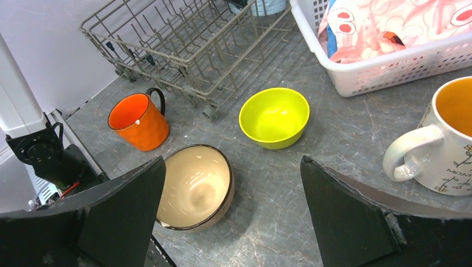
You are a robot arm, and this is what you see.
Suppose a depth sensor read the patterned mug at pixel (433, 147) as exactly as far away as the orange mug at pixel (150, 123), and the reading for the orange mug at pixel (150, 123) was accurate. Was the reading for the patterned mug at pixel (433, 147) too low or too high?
too high
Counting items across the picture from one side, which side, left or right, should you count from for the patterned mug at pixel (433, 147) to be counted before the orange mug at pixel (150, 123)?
right
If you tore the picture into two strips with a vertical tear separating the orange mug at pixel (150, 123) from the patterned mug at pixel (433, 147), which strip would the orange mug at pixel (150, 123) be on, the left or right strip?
left
